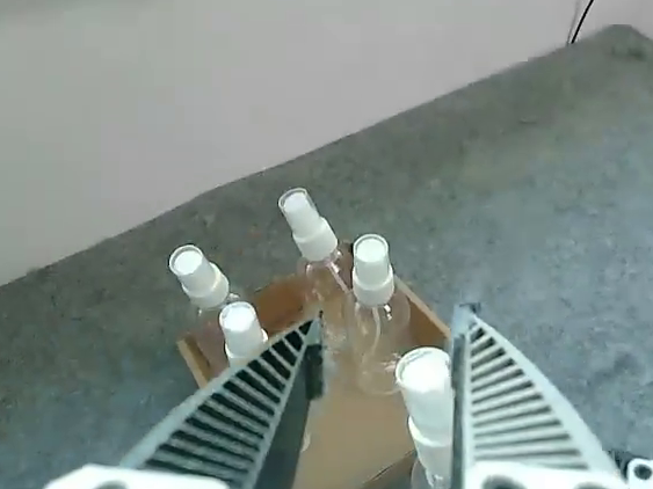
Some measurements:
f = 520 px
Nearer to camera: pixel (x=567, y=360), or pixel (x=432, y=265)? Should be pixel (x=567, y=360).
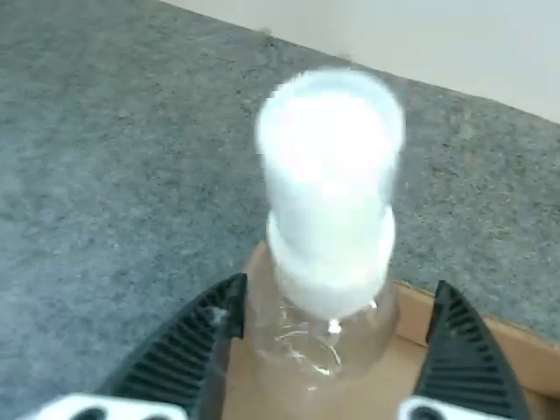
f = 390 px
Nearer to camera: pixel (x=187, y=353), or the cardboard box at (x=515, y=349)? Should be pixel (x=187, y=353).
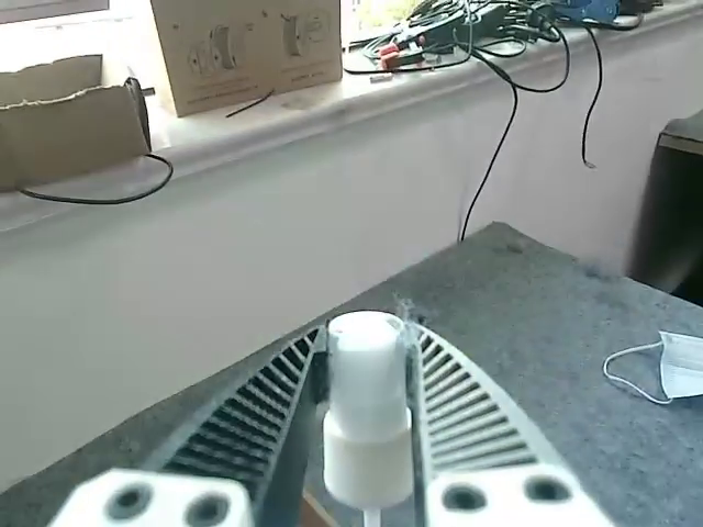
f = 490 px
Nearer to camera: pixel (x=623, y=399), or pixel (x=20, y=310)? Should be pixel (x=20, y=310).
